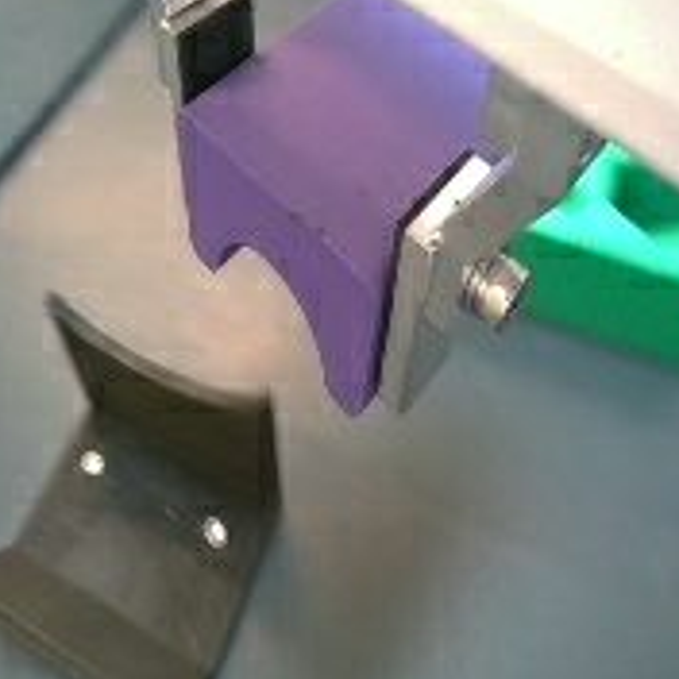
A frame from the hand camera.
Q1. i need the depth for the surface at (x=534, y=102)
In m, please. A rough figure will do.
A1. around 0.09 m

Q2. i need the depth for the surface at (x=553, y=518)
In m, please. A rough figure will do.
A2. around 0.31 m

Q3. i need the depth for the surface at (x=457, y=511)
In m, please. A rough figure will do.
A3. around 0.31 m

